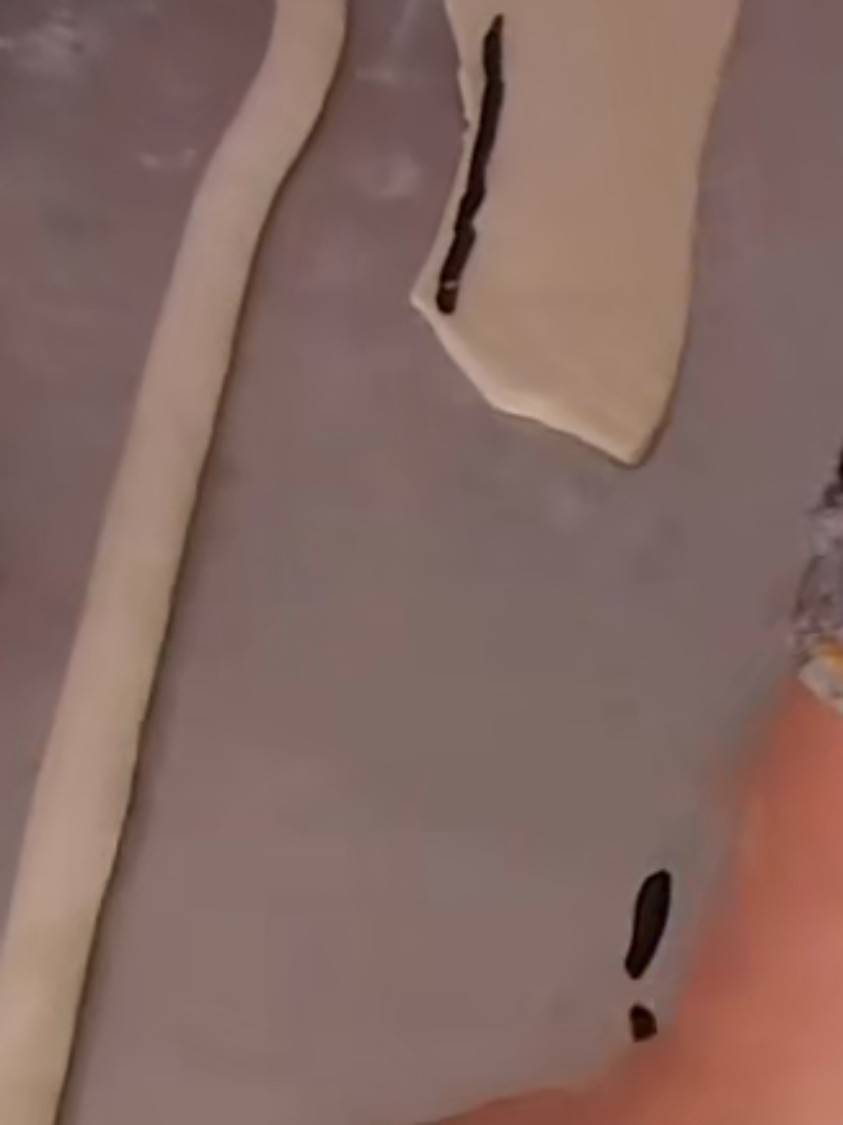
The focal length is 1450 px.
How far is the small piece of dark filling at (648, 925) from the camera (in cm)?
41.4
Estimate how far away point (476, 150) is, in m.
0.558
